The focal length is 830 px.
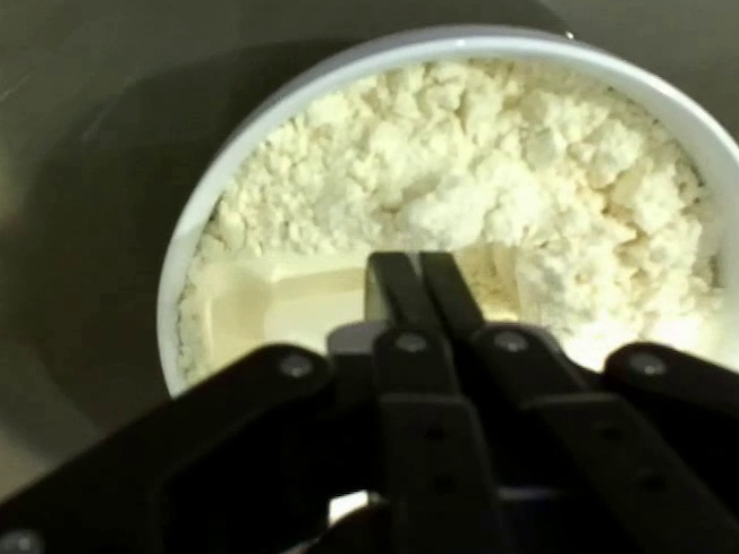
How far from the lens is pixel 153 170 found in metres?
0.27

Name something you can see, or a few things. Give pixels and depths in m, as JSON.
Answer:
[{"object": "spoon", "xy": [279, 298], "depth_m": 0.218}]

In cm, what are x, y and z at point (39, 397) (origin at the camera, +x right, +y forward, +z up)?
(-12.7, 31.0, -4.6)

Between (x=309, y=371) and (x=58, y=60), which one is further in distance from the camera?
(x=58, y=60)

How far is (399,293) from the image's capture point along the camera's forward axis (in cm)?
15.0

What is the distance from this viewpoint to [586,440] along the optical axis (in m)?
0.10

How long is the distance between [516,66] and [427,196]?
0.04 m

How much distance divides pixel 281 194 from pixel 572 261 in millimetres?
75

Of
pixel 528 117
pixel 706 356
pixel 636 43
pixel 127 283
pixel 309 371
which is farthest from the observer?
pixel 127 283

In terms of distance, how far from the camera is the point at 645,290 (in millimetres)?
231

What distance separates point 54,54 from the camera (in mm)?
250

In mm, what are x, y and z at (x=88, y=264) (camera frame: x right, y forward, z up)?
(-99, 285, 4)

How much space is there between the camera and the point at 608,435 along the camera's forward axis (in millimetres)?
103

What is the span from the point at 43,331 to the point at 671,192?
8.44 inches

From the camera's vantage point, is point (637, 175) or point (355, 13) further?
point (355, 13)

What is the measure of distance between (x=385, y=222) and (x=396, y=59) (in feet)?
0.13

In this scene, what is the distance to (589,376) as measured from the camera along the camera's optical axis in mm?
134

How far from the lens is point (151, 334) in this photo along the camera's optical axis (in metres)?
0.30
